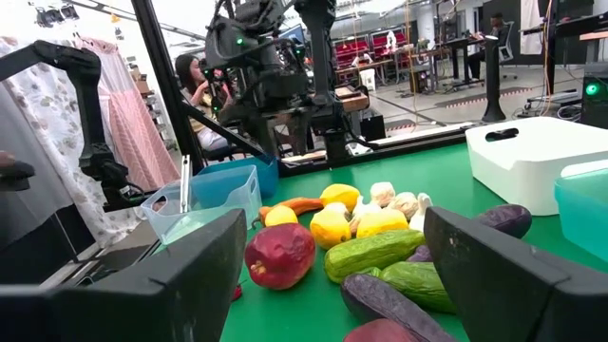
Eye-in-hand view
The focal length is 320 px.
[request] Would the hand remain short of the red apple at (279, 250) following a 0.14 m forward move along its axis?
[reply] yes
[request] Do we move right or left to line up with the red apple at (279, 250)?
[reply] left
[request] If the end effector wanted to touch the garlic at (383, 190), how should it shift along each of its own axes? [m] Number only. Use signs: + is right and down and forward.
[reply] [+0.115, +0.159, +0.381]
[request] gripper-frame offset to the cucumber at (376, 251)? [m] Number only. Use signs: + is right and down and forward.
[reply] [+0.068, +0.155, +0.205]
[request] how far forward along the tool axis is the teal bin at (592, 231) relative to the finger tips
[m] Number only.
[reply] 0.178
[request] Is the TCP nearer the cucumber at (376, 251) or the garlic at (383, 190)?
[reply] cucumber
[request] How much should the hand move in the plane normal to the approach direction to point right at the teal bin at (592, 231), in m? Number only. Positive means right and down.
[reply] [+0.276, +0.112]
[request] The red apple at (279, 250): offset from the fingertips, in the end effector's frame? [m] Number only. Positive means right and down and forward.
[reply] [-0.042, +0.160, +0.214]
